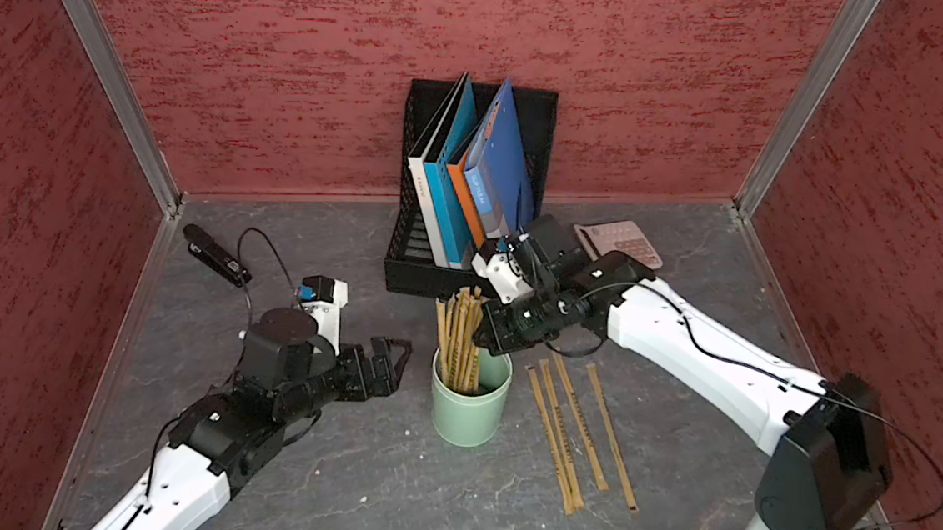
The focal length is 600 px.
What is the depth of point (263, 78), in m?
1.048
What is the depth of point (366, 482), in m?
0.872
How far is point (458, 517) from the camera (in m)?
0.844
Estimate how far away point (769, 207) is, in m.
1.202
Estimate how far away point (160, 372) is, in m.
0.989
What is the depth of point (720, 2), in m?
0.938
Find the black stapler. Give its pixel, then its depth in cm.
(202, 247), 110.9 cm
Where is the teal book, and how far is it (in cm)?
(447, 216), 92.4 cm
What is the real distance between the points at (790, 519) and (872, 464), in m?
0.077
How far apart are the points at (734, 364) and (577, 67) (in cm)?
65.9
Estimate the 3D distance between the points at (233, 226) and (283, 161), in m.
0.164
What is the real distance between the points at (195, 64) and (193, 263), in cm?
35.6
